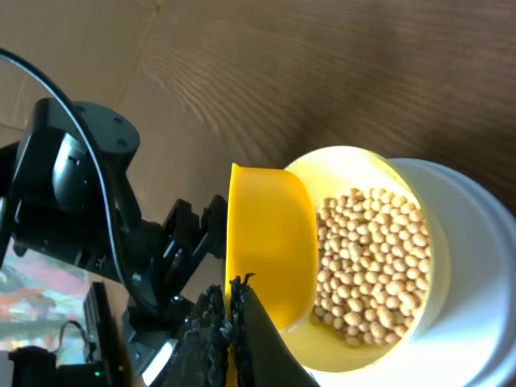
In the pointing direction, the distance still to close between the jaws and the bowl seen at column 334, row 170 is 12.4 cm.
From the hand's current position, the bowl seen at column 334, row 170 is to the right.
